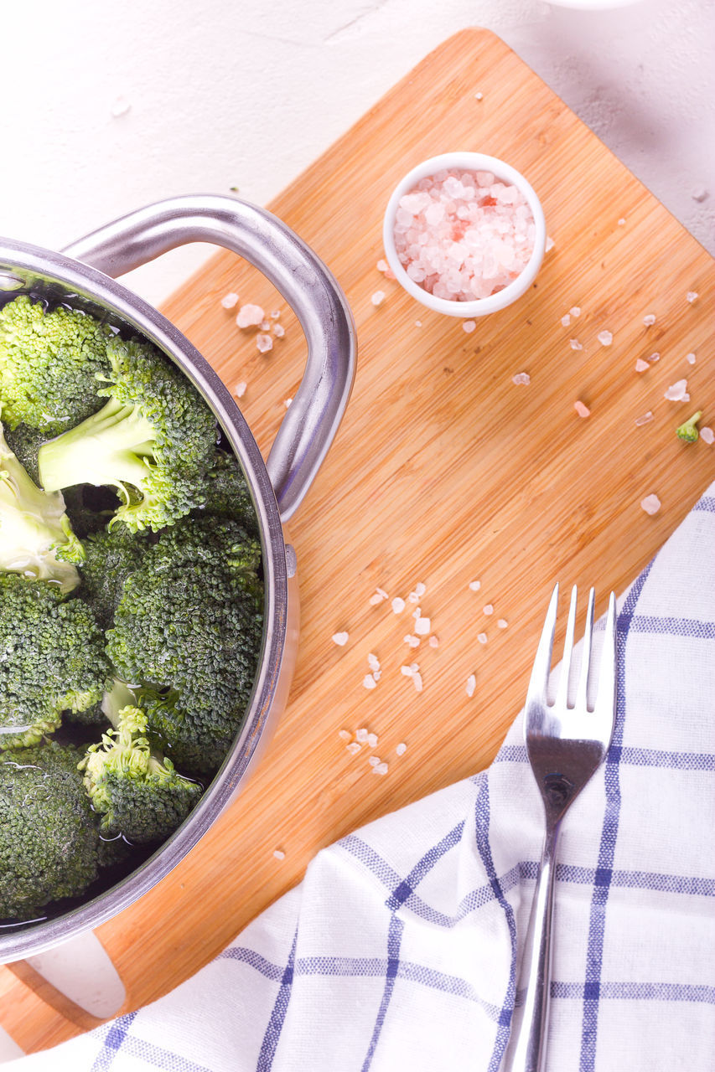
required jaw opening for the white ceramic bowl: 5 cm
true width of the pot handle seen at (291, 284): 8 cm
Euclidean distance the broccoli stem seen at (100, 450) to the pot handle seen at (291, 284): 7 cm
